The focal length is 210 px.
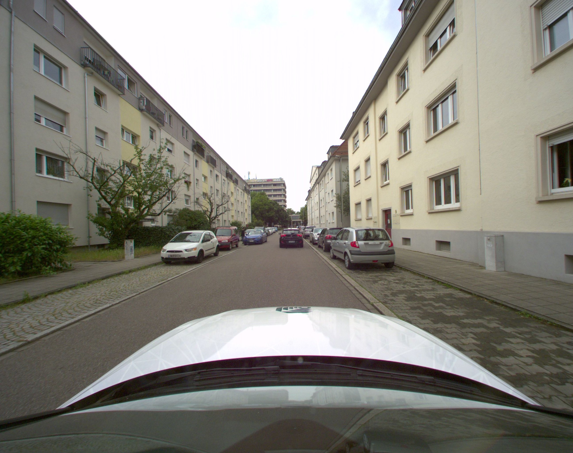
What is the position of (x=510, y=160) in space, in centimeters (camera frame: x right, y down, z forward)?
(581, -167, 565)

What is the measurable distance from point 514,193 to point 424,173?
426 centimetres

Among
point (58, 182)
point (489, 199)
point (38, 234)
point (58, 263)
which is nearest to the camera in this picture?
point (489, 199)

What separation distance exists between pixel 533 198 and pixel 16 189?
19794mm

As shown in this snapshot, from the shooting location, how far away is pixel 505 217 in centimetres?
585

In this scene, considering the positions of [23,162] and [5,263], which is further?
[23,162]

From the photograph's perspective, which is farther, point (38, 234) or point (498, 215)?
point (38, 234)

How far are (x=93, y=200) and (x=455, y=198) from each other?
2057 centimetres

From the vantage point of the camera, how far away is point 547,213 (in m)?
4.90

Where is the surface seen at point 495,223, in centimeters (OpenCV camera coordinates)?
(588, -4, 614)

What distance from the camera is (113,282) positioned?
21.8 ft

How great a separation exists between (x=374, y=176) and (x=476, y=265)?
970 cm

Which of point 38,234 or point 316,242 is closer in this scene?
point 38,234

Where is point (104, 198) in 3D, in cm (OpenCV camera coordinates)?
(-1124, -158, 1295)

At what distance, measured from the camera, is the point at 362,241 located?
284 inches

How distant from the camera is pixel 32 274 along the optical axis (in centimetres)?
736

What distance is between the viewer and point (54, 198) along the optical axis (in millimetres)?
12061

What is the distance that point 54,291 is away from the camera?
5.54m

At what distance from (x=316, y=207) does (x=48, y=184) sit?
136 feet

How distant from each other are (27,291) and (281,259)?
7841 mm

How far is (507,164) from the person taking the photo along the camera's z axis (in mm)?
5758

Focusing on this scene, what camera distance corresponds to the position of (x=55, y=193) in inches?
477

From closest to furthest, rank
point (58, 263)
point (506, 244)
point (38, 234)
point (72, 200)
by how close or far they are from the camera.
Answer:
point (506, 244), point (38, 234), point (58, 263), point (72, 200)
